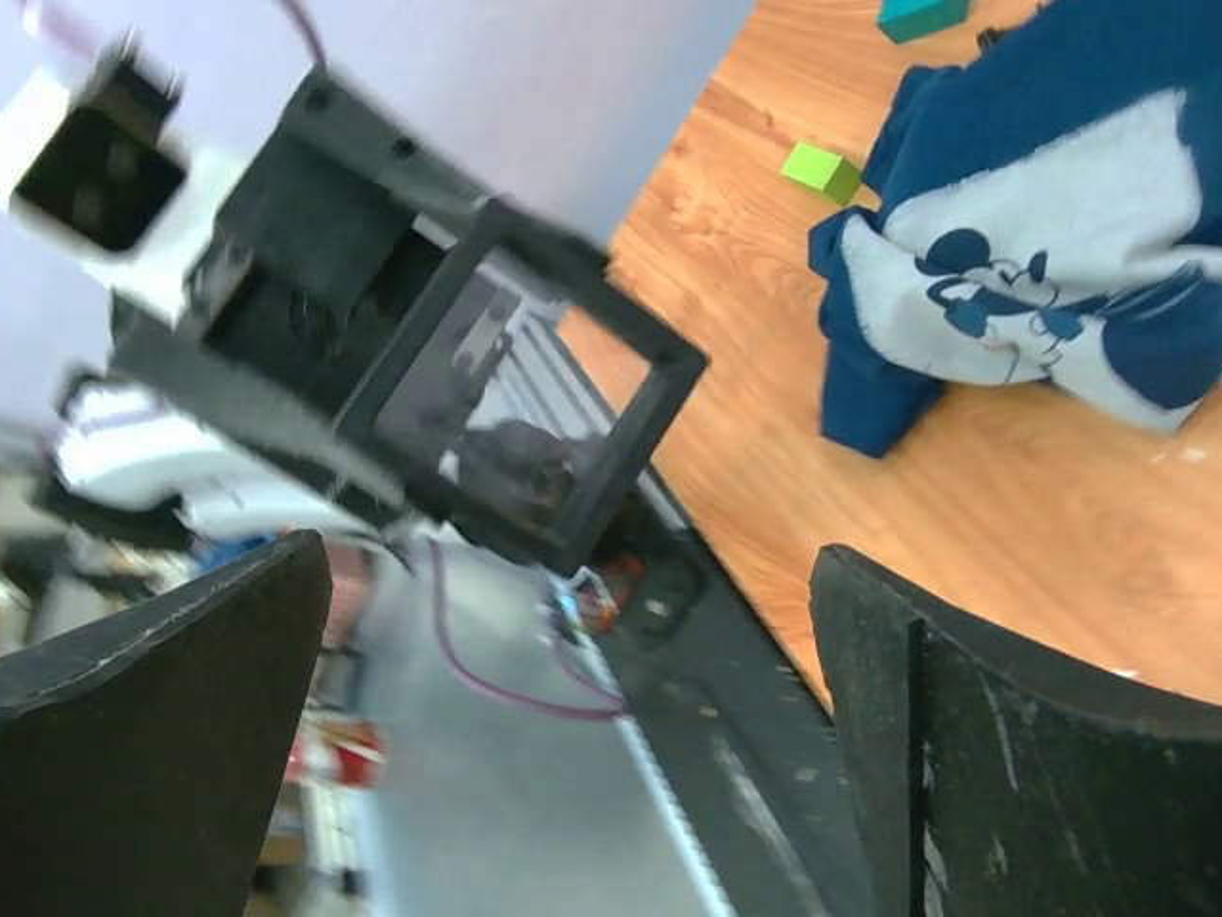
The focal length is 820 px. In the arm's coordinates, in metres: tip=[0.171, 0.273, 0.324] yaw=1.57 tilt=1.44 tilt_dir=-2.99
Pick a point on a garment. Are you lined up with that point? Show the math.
Garment: at (1060, 258)
Where the gripper would land if lowered straight down: (1159, 736)
Gap right in the picture: about 0.036 m (as if seen from straight overhead; perspective puts the point's pixel left of the landing spot)
Gap up in the picture: about 0.190 m
Picture right, in the arm's axes = (cos(yaw), sin(yaw)) = (cos(1.57), sin(1.57)) = (0.001, 1.000)
Picture up, in the arm's axes = (-sin(yaw), cos(yaw)) = (-1.000, 0.001)
Move = gap right * picture right + gap up * picture up = 0.036 * (0.001, 1.000) + 0.190 * (-1.000, 0.001) = (-0.190, 0.036) m
Goal = tip + move = (0.171, 0.273) + (-0.190, 0.036) = (-0.019, 0.309) m
Length of the move = sqrt((-0.190)^2 + 0.036^2) = 0.193 m
Lined up (within 0.02 m)? 0.193 >= 0.02, so no
